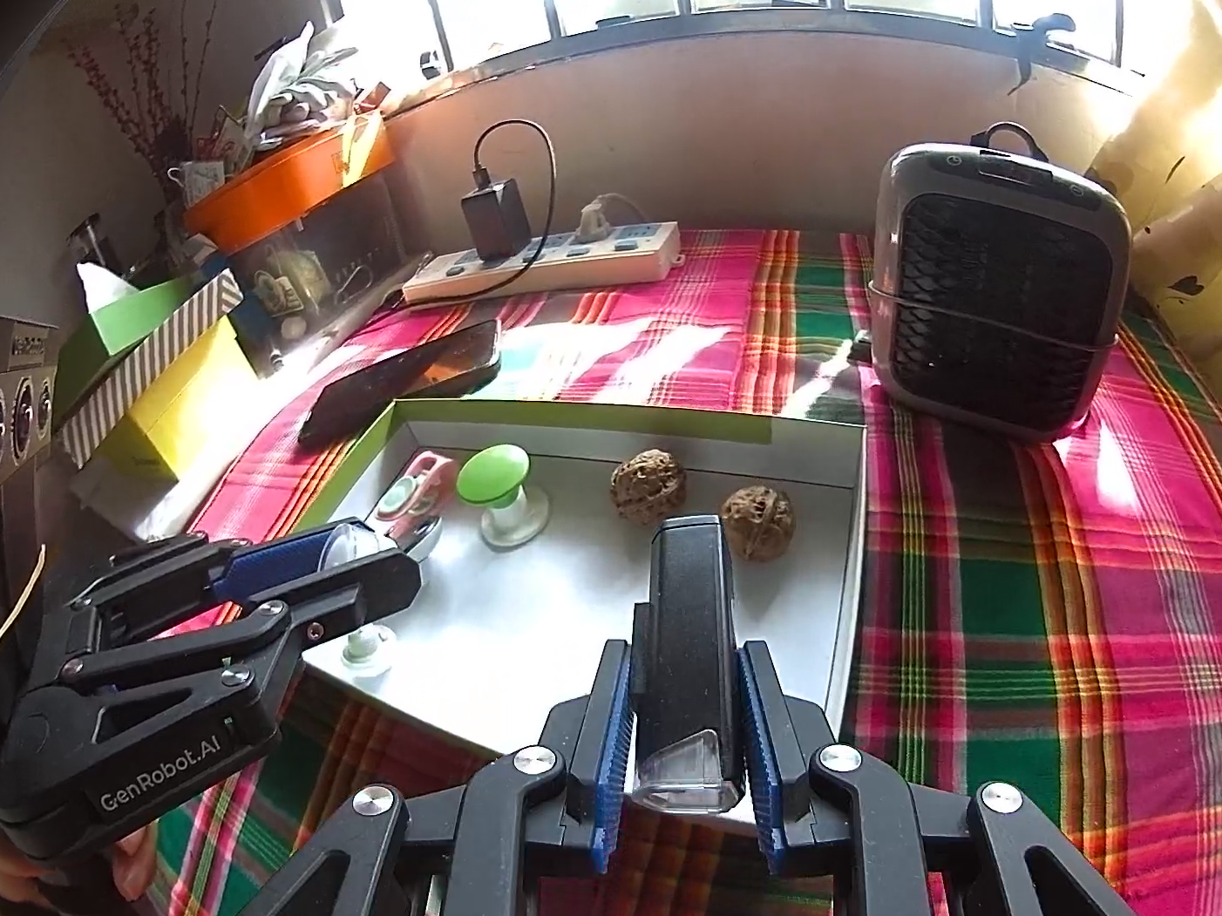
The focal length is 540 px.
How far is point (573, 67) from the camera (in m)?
0.383
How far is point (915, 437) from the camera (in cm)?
23.9
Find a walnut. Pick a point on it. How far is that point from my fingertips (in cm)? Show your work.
Where the fingertips would meet: pixel (684, 669), depth ≈ 12.9 cm
Walnut: pixel (758, 517), depth ≈ 18.8 cm
Ahead = object depth - fingertip depth = 18.8 - 12.9 = 5.9 cm
Right of the fingertips ≈ 2.7 cm
Down from the fingertips ≈ -3.8 cm
Distance = √(ahead² + right² + down²) = √(5.9² + 2.7² + (-3.8)²) = 7.5 cm
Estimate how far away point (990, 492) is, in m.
0.211
